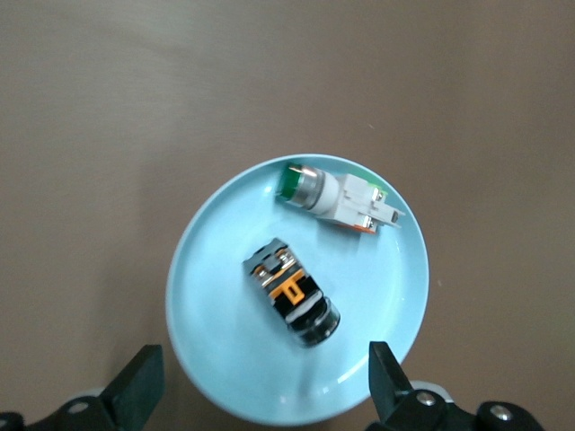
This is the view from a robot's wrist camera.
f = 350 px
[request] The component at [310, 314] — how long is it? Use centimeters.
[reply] It's about 7.1 cm long.
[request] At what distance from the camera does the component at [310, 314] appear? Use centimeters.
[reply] Estimated at 21.7 cm.
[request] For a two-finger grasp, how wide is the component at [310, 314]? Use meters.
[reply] It's about 0.029 m across.
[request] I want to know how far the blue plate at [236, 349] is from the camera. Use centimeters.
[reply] 24.2 cm, roughly.
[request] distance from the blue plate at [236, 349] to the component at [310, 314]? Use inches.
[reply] I'd say 2.5 in.
